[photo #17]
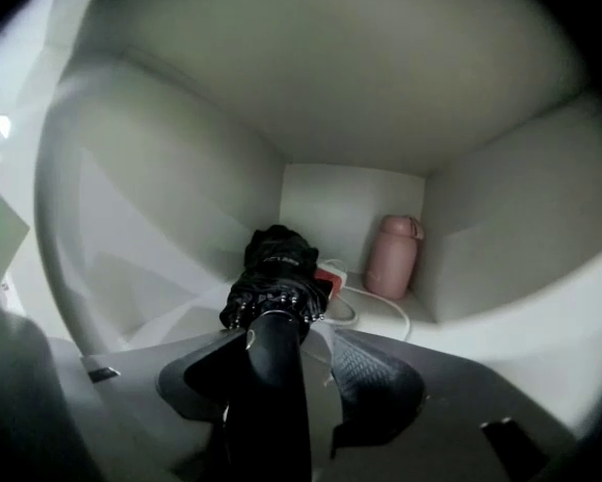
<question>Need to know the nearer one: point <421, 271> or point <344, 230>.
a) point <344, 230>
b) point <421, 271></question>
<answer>b)</answer>
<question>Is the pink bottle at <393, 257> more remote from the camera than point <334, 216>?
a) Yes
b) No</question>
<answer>b)</answer>
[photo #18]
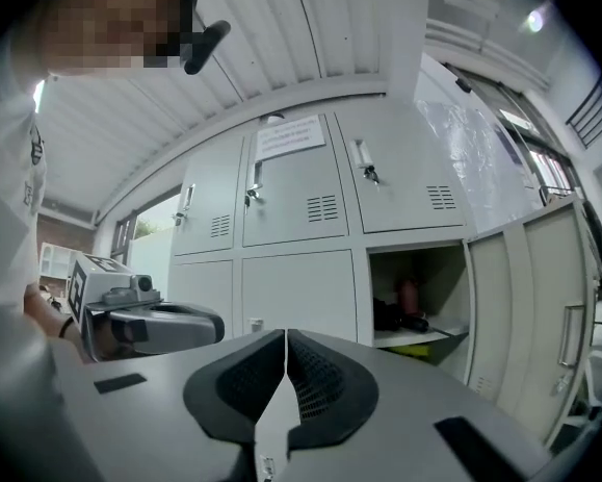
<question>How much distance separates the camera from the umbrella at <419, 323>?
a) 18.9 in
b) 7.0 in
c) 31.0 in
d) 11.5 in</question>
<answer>d)</answer>
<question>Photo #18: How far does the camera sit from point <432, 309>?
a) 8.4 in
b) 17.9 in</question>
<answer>b)</answer>
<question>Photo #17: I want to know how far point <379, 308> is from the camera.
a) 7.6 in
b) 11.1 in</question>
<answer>a)</answer>
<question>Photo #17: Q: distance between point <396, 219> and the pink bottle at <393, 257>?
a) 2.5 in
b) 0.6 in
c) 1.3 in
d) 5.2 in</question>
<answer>a)</answer>
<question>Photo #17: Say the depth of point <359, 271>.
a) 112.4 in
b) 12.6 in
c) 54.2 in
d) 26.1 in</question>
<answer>b)</answer>
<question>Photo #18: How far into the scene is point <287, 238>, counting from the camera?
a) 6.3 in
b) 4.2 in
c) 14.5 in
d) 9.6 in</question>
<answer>c)</answer>
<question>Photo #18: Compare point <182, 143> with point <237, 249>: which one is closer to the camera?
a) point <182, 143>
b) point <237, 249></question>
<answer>b)</answer>
